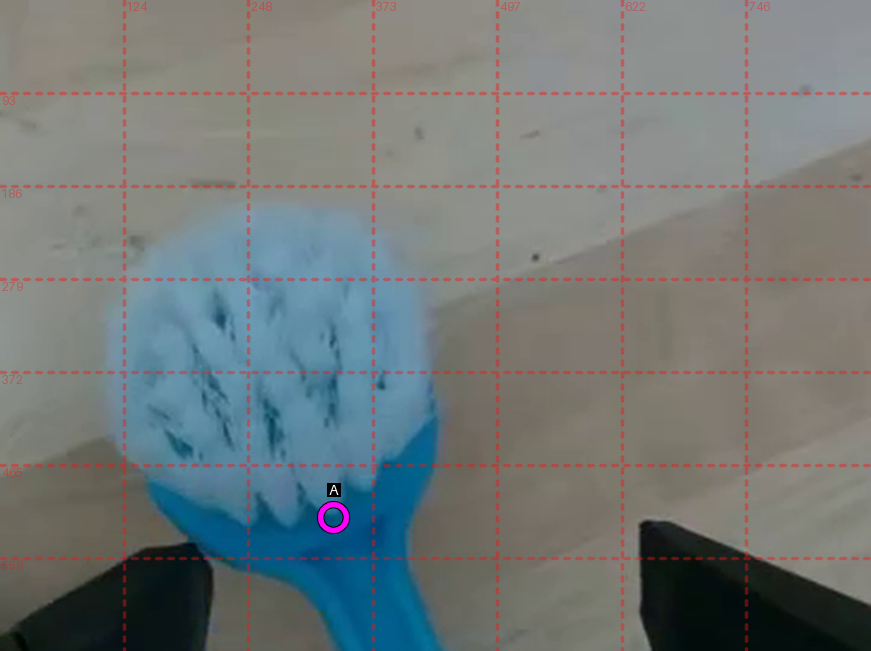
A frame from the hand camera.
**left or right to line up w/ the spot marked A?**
left

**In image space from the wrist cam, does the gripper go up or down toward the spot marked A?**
up

